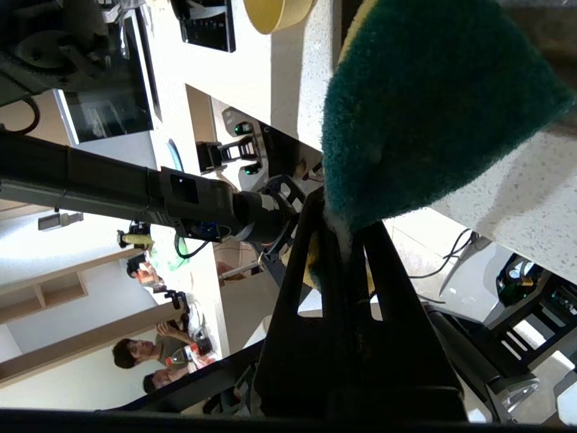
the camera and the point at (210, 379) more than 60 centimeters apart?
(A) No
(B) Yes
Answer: (A)
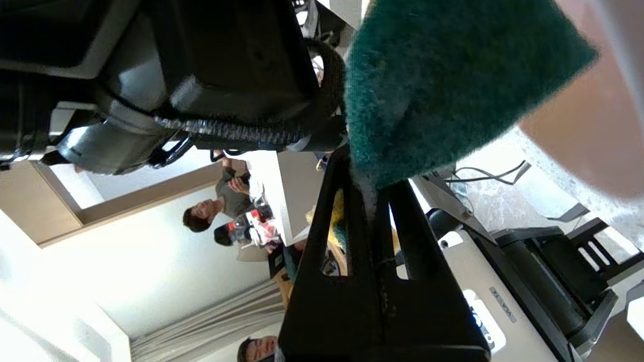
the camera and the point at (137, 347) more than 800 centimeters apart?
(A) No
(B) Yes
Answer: (A)
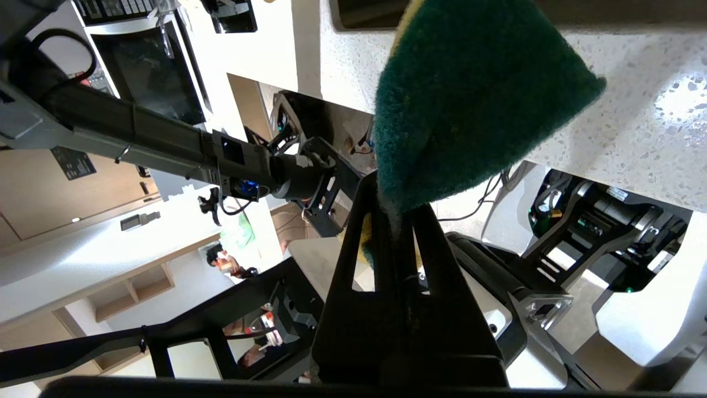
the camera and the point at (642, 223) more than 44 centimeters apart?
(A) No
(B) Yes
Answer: (B)
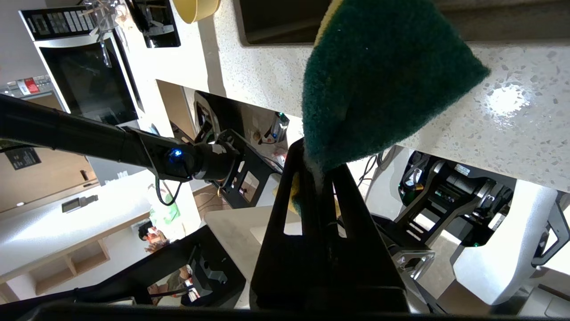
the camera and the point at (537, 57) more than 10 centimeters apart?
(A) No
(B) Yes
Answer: (B)
